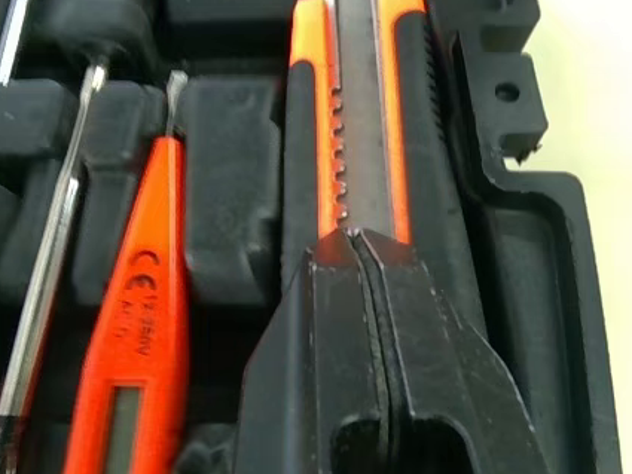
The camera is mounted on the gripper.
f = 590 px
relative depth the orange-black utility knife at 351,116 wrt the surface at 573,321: 23 millimeters.
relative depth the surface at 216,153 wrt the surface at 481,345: 51 millimeters.
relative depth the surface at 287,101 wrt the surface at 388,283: 49 millimeters.
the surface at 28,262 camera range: 117 millimeters.
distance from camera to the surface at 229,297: 112 millimeters.
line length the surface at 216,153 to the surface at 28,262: 43 millimeters.
